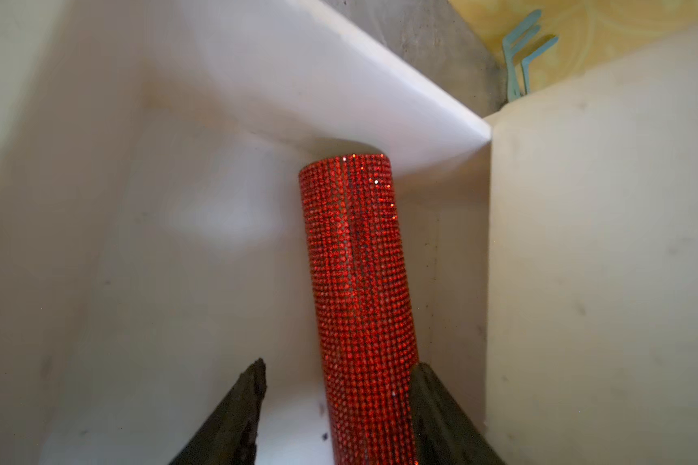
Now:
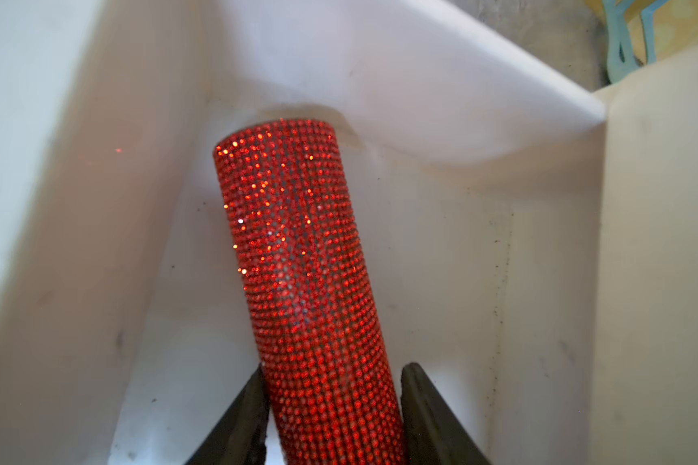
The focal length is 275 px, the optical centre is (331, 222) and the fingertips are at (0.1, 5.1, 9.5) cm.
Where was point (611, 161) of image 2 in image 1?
[495, 174]
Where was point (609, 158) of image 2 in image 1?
[493, 171]
